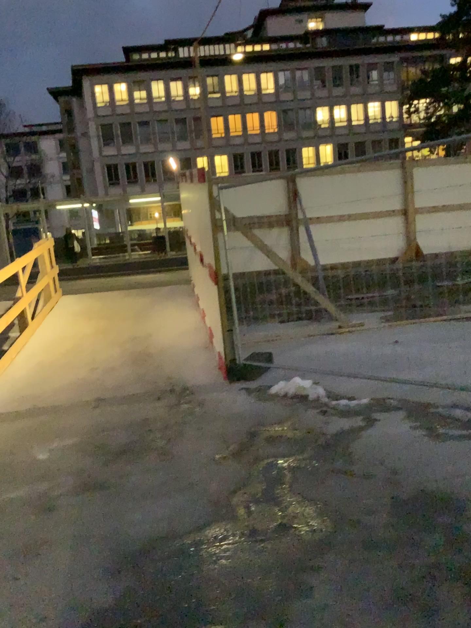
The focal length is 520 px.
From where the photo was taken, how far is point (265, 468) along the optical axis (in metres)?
3.31

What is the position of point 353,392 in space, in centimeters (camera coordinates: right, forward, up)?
(103, 450, -74)

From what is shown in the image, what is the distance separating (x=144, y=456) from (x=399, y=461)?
1.72m

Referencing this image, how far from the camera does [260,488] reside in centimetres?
306

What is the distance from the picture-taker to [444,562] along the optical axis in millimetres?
2225

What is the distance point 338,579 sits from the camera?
2.20 meters

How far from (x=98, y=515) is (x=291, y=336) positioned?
2.60m

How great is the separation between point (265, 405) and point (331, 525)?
192 cm

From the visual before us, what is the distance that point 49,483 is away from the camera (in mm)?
3383

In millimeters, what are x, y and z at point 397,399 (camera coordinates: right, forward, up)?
(1327, 4227, -755)

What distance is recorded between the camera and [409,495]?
2785mm

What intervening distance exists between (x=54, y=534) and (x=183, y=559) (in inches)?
30.7

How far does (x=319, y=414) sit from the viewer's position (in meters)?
4.13

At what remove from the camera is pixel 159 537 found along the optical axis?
266 cm

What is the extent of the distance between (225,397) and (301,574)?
254 centimetres

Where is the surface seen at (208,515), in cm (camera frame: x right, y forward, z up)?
(-14, 282, -113)

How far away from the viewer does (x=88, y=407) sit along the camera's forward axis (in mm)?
4852
